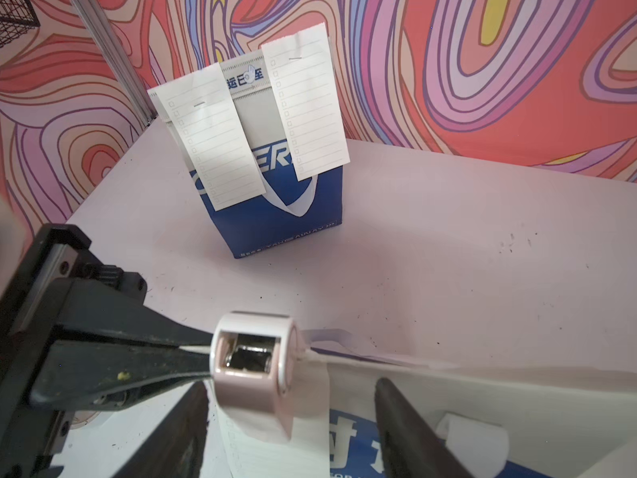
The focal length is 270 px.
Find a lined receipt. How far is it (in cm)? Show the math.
Location: (299, 64)
Endpoints: (279, 110), (337, 95)
Apparent size = √((337 − 279)² + (110 − 95)²) = 60 px
Actual size ≈ 7.2 cm
Depth = focal length × actual size ÷ apparent size = 270 × 7.2 ÷ 60 = 32.4 cm
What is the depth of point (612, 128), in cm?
42.8
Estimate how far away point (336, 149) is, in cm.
34.1
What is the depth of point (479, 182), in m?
0.50
